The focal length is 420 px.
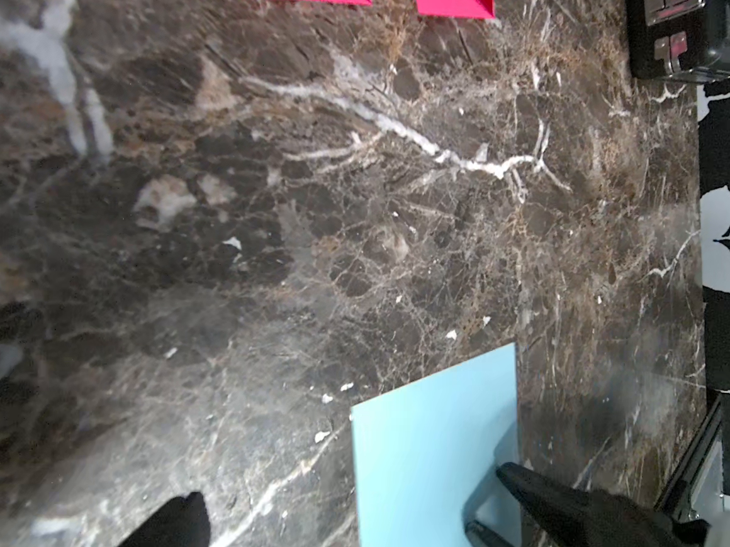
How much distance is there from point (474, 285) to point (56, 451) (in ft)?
0.562

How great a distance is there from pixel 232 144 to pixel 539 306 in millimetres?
199

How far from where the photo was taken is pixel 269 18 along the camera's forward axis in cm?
14.3

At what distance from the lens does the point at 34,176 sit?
0.354 feet

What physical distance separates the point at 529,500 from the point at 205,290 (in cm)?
18.2

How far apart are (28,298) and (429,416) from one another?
0.151m

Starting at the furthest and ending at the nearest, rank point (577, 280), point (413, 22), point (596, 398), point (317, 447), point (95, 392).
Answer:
point (596, 398), point (577, 280), point (413, 22), point (317, 447), point (95, 392)

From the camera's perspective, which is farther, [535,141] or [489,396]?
[535,141]

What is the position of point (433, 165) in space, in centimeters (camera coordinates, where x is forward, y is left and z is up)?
(19.4, -3.2, 4.7)

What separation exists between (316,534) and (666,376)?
0.431 metres

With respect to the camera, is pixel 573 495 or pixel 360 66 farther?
pixel 573 495

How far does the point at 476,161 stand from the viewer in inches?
8.38

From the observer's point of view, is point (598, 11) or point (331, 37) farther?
point (598, 11)

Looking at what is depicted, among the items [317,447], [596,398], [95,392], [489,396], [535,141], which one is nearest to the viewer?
[95,392]

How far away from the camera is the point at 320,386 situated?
0.158 meters

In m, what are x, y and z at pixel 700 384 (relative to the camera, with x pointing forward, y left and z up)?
(0.517, -0.441, -0.136)

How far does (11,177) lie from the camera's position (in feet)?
0.346

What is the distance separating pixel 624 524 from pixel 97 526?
0.422ft

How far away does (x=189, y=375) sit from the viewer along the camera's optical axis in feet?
0.427

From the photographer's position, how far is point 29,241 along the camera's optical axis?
108 millimetres

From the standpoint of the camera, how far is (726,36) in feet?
0.983

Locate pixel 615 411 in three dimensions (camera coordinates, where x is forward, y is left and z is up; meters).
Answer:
(0.335, -0.210, -0.108)

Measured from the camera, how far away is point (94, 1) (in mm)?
114
